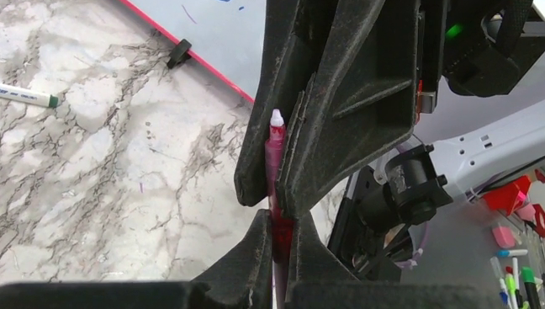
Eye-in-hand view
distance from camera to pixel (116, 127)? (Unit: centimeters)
41.5 cm
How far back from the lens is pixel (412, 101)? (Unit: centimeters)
14.8 cm
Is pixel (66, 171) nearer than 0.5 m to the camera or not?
yes
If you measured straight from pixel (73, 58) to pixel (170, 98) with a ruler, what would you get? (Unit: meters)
0.110 m
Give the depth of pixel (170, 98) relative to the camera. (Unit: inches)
18.8 in
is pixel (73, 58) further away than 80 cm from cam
no
